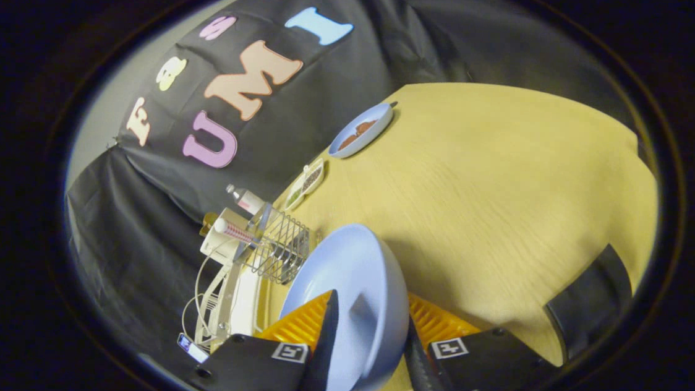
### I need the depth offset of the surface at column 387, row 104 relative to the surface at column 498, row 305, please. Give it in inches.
14.4 in

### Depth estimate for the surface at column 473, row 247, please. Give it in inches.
5.3 in

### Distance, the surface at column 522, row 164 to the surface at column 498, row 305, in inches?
6.0 in

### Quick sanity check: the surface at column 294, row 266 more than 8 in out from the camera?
Yes

